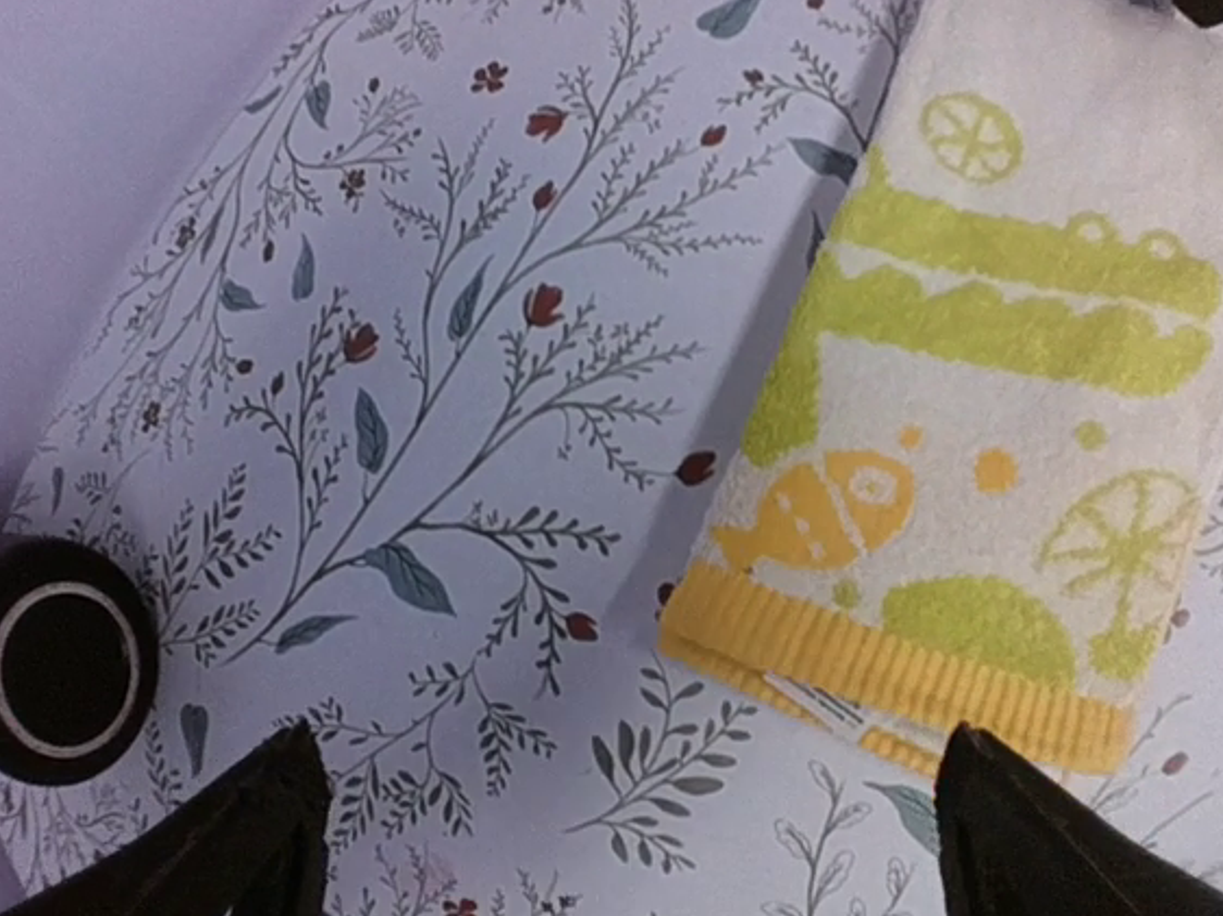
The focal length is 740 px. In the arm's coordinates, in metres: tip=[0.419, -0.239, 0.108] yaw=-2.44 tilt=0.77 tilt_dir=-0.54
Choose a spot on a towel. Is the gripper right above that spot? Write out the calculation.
Towel: at (962, 499)
Where the gripper would land: (742, 698)
Error right in the picture ≈ 0.058 m
Error up in the picture ≈ 0.047 m
Picture right, in the arm's axes = (cos(yaw), sin(yaw)) = (cos(-2.44), sin(-2.44)) = (-0.764, -0.645)
Picture up, in the arm's axes = (-sin(yaw), cos(yaw)) = (0.645, -0.764)
Move = error right * picture right + error up * picture up = 0.058 * (-0.764, -0.645) + 0.047 * (0.645, -0.764) = (-0.014, -0.073) m
Target = tip + move = (0.419, -0.239) + (-0.014, -0.073) = (0.405, -0.312) m
Distance to move = sqrt((-0.014)^2 + (-0.073)^2) = 0.074 m
Lined up (within 0.02 m)? 0.074 >= 0.02, so no
